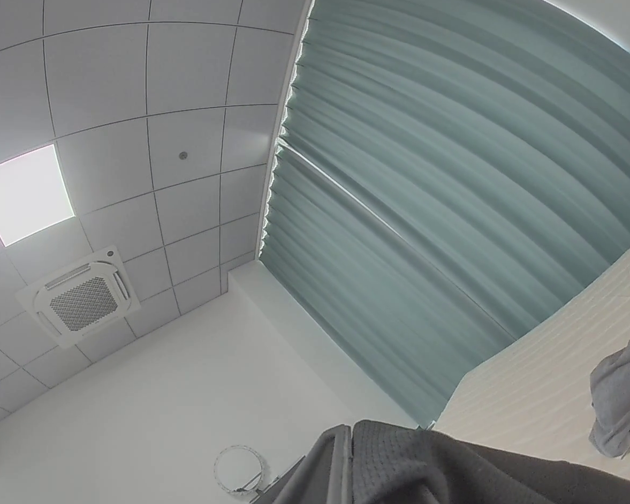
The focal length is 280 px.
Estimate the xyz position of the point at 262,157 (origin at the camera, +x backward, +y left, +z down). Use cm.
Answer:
(-265.2, 51.9, -91.2)

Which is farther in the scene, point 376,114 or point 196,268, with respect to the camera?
point 196,268

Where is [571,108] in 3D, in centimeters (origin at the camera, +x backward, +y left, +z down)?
(-95.0, -122.1, -75.7)

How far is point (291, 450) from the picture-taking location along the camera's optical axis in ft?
7.880

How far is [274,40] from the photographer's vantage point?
74.39 inches

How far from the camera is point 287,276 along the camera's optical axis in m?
3.327

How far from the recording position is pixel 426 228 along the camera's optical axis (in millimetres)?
1808

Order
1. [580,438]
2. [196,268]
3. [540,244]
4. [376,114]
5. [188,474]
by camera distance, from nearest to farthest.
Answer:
[580,438], [540,244], [376,114], [188,474], [196,268]

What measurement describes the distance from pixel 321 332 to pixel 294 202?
148.9 cm

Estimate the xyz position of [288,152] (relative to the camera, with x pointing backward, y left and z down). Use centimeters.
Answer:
(-256.3, 25.8, -93.0)

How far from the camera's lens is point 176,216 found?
238.0 cm

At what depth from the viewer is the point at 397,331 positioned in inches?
91.81

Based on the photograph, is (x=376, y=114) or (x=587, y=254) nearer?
(x=587, y=254)

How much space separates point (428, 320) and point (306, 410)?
5.498 ft

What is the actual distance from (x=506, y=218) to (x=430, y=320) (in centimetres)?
101.2

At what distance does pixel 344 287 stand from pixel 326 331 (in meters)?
0.778

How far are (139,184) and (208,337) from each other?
6.299 feet

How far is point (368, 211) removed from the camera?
212.7 centimetres

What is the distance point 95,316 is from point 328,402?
8.306ft

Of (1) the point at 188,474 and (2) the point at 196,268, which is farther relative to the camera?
(2) the point at 196,268

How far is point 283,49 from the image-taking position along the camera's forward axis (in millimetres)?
1990

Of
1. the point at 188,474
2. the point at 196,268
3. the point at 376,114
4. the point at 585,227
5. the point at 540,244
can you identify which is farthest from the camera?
the point at 196,268

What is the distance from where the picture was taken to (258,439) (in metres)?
2.439
